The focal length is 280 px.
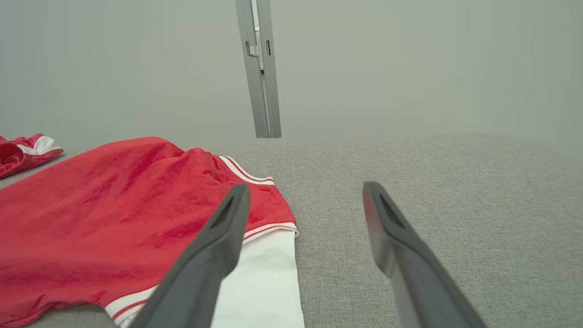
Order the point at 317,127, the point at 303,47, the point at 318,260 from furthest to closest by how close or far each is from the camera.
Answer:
the point at 317,127 → the point at 303,47 → the point at 318,260

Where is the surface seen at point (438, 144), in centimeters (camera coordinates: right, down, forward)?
(23.3, -3.1, 44.1)

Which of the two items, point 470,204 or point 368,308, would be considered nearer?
point 368,308

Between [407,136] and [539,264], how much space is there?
0.920ft

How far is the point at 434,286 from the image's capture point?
65 millimetres

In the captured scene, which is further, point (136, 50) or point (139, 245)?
point (136, 50)

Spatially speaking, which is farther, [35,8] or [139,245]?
[35,8]

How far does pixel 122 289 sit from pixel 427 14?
756mm

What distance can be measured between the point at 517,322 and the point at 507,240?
0.276 ft

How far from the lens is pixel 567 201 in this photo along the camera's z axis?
29.9cm

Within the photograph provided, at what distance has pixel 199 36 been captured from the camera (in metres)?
0.716

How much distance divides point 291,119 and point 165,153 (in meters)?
0.495

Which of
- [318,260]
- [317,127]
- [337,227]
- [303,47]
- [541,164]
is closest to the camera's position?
[318,260]

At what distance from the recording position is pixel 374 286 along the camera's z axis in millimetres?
223

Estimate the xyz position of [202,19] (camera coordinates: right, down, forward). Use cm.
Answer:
(-21.9, -35.5, 69.7)

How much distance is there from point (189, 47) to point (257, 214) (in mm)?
610

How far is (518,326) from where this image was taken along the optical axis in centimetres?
18.8

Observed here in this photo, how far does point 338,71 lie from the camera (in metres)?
0.723

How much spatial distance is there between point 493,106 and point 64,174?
89.7 cm

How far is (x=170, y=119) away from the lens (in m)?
0.833

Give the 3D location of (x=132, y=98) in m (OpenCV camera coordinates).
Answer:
(-0.459, -0.189, 0.815)

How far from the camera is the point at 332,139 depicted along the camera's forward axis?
19.02 inches

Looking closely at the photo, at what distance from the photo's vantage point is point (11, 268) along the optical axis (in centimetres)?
24.2
